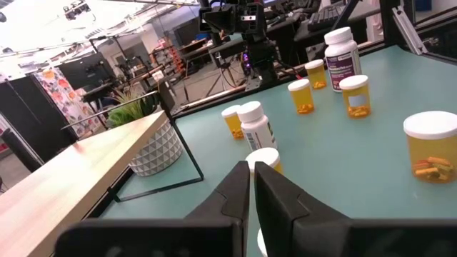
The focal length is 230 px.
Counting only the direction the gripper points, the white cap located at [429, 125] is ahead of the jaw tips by 12.7cm.
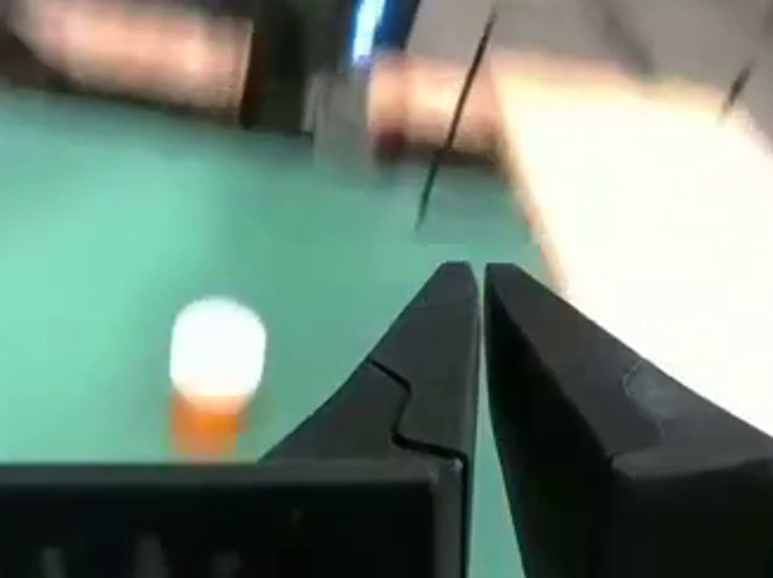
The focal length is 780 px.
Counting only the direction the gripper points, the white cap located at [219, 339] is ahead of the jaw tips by 23.4cm.
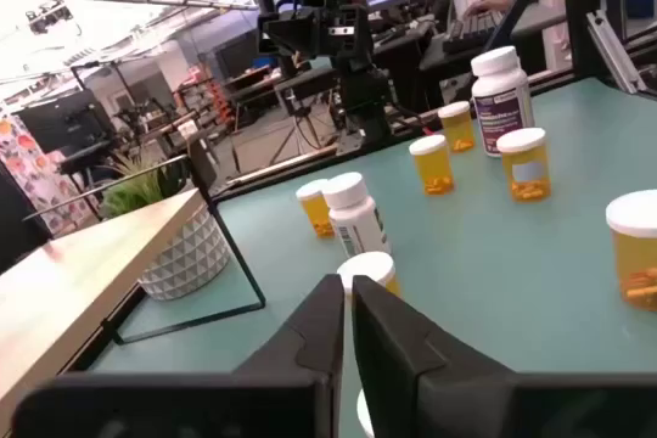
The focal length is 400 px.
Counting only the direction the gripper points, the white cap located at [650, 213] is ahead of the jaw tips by 12.7cm.
